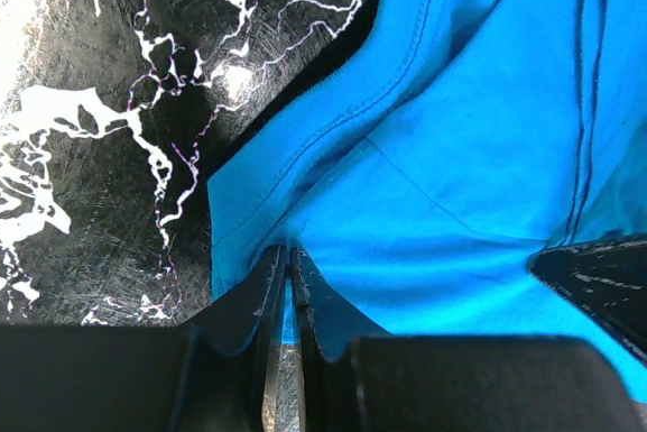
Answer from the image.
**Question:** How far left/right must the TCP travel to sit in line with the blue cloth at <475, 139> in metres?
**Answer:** right by 0.065

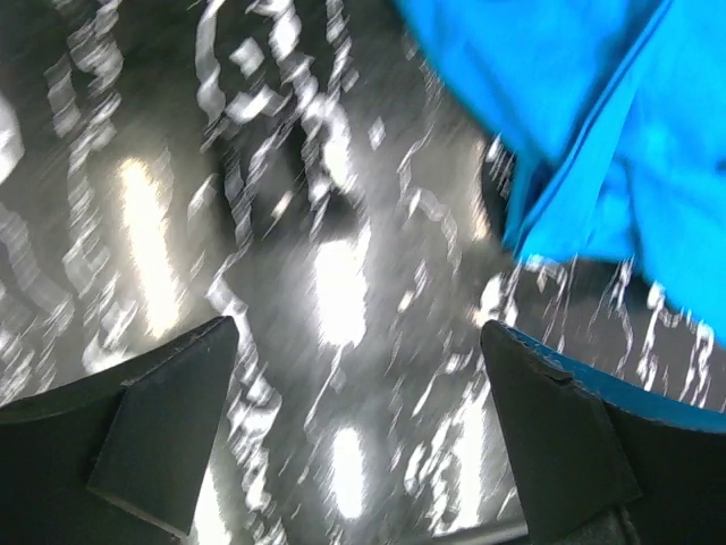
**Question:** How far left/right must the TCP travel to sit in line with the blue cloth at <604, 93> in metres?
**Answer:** right by 0.114

